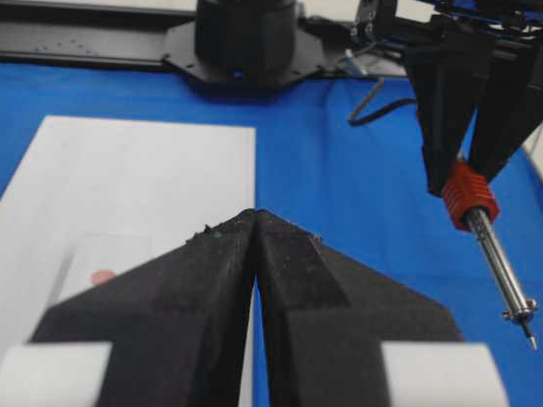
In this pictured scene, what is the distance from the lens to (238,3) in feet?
1.79

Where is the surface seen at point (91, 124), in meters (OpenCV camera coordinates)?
(-0.150, -0.066, 0.518)

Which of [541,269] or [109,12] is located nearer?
[541,269]

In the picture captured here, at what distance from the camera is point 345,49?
645 millimetres

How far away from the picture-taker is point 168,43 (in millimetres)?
614

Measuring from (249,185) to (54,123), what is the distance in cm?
18.0

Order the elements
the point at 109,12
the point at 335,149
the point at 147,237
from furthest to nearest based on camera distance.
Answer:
the point at 109,12 > the point at 335,149 > the point at 147,237

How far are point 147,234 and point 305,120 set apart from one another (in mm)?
206

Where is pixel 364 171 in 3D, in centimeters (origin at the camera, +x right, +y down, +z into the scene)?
(7.2, -2.5, 49.4)

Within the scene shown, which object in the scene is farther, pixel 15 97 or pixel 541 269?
pixel 15 97

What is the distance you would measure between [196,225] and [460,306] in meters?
0.17

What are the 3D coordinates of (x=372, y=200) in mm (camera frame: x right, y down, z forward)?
(73, -2, 462)

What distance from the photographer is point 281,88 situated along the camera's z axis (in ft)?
1.89

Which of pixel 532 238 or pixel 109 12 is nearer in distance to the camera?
pixel 532 238

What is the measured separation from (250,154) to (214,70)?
0.398ft

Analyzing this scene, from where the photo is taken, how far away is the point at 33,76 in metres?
0.58

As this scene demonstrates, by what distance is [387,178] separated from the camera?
1.602ft

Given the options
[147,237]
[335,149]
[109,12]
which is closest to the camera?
[147,237]

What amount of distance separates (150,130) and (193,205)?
11.2 cm

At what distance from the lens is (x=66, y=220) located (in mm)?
414

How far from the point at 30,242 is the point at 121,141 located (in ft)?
0.45

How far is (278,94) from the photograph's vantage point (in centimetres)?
59.0

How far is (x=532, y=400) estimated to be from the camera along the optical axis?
32.8 centimetres
